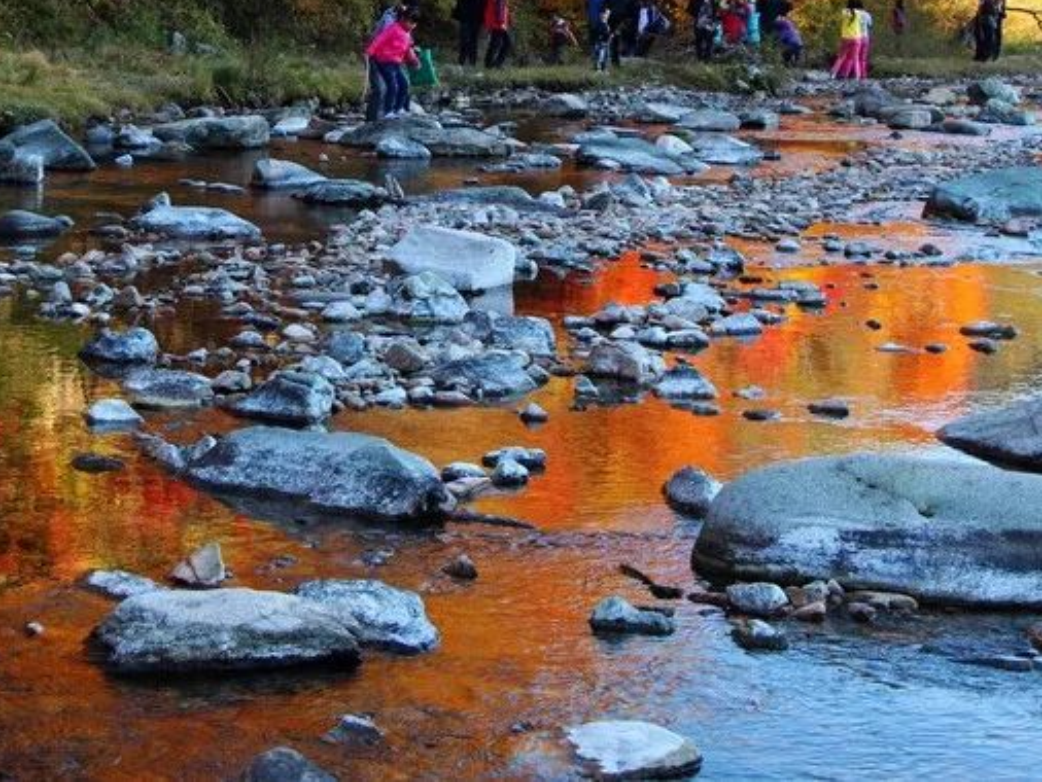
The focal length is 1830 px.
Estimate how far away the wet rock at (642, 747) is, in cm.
446.5
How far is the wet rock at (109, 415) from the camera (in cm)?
748.0
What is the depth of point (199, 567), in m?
5.586
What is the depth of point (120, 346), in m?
8.672
